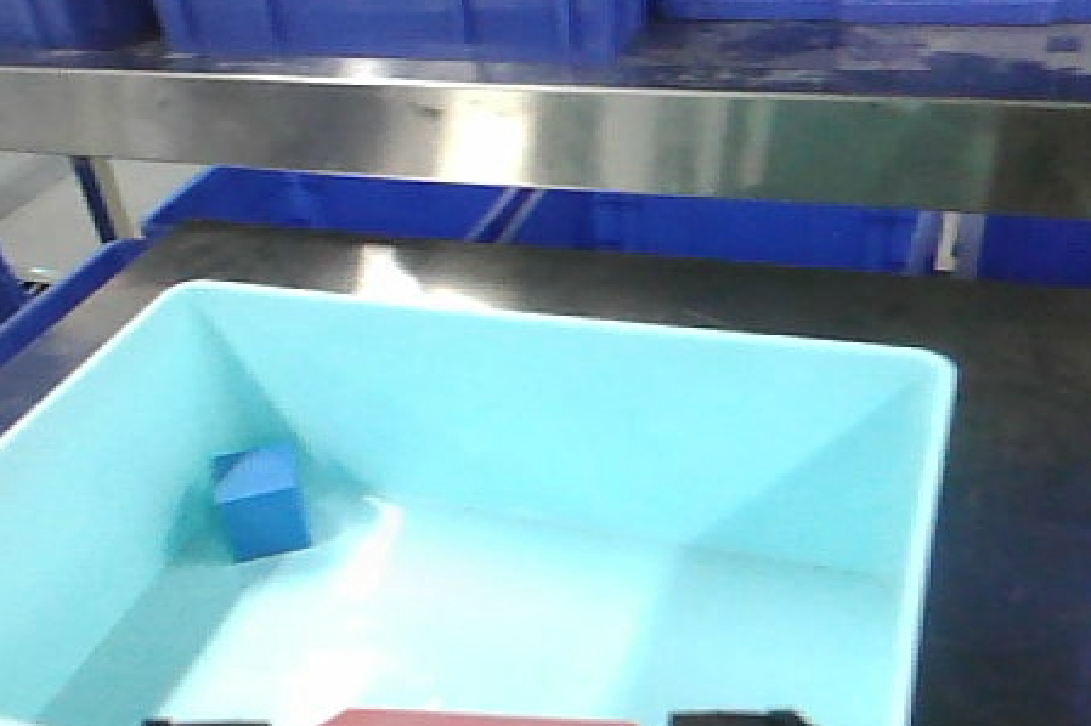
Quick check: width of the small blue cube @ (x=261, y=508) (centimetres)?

Approx. 3.5cm

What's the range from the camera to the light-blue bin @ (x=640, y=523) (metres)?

Approx. 0.503m

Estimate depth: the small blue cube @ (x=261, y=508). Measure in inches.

Approx. 19.9in

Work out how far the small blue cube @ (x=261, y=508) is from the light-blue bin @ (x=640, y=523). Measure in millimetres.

Approx. 159mm

